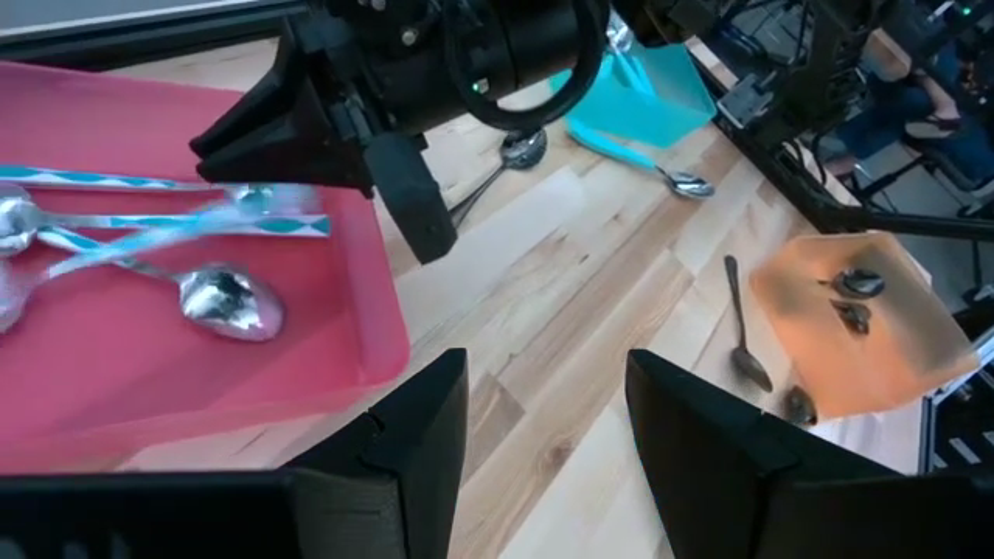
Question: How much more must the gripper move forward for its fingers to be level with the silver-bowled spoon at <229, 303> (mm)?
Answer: Around 163 mm forward.

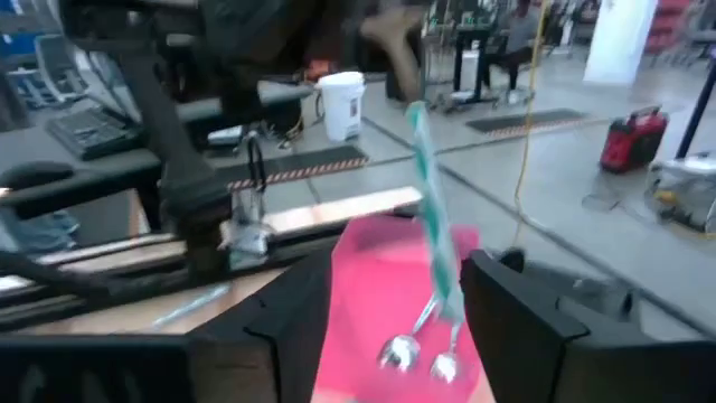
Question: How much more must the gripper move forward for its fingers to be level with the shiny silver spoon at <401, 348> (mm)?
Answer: Around 233 mm forward.

